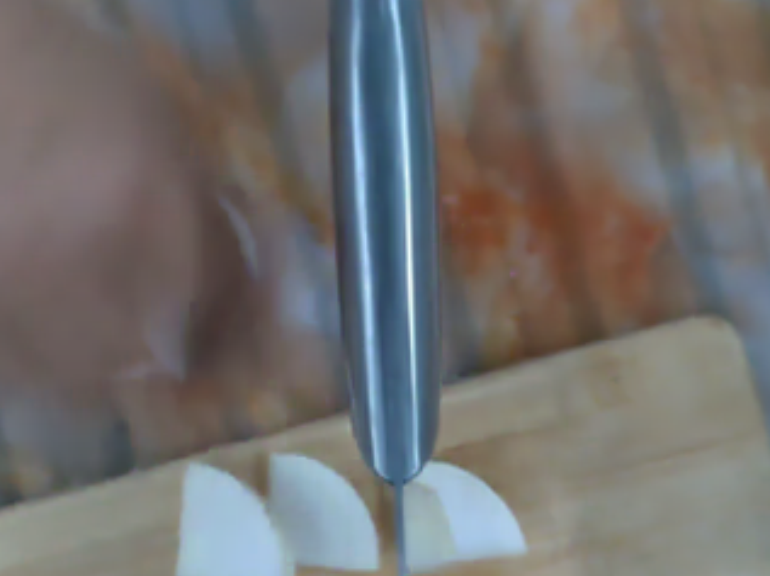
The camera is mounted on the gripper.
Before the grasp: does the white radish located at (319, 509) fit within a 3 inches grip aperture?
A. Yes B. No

A.

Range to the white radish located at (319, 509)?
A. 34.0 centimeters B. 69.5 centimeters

A.

